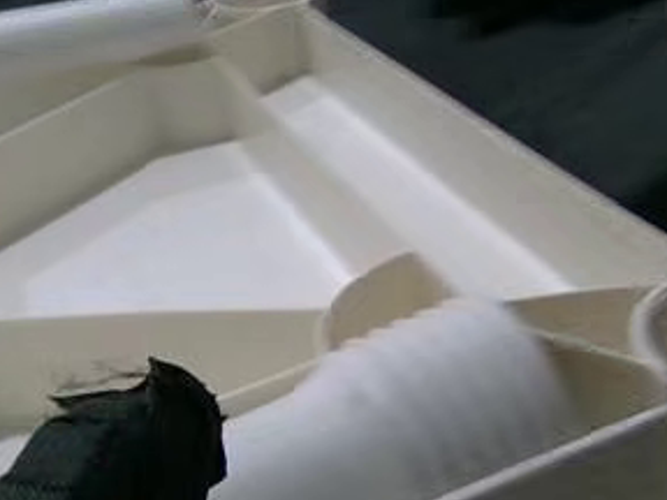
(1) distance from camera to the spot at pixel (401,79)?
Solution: about 35.3 centimetres
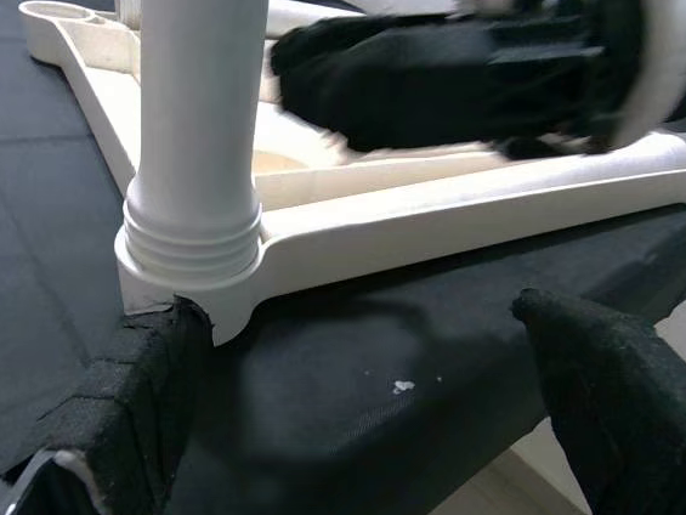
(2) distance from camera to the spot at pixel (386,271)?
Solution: about 21.9 centimetres
